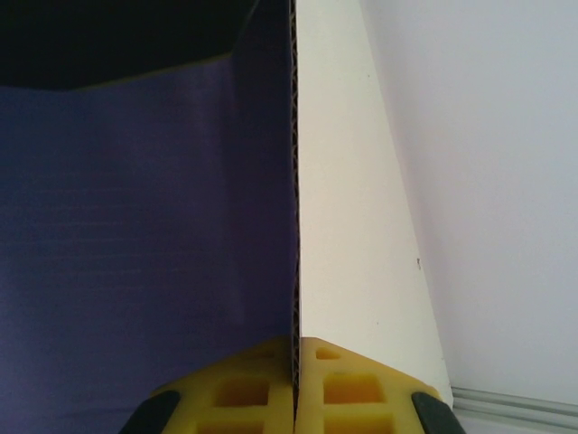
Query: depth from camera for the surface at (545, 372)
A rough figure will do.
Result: 56 centimetres
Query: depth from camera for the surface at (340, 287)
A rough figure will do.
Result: 29 centimetres
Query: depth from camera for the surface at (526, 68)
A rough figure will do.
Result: 41 centimetres
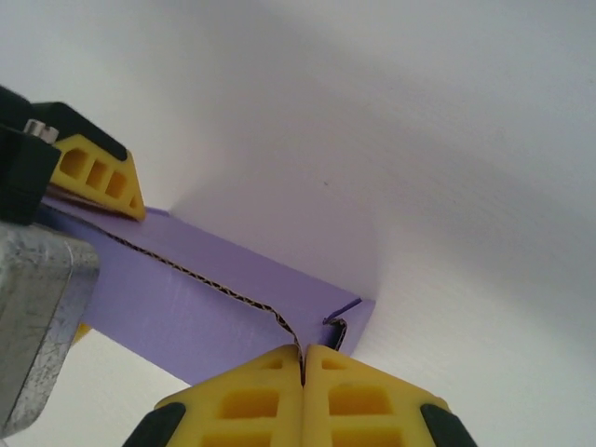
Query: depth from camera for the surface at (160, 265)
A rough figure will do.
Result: 12 centimetres
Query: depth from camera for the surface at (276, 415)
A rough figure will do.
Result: 6 centimetres
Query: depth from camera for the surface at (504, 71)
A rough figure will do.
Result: 20 centimetres
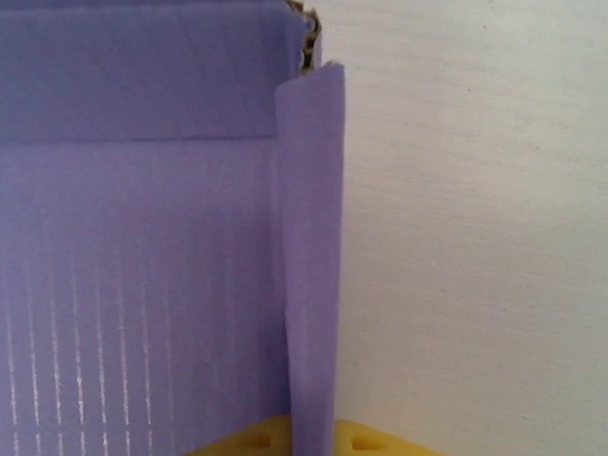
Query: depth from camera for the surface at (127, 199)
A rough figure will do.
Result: 11 centimetres
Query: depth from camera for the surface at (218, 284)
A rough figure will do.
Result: 10 centimetres
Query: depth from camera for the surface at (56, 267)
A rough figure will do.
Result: 11 centimetres
